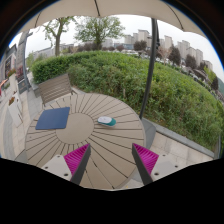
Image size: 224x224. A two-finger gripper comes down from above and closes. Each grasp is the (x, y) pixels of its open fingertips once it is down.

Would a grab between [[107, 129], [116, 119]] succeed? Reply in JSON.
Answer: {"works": true}

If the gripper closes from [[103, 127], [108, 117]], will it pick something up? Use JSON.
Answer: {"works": true}

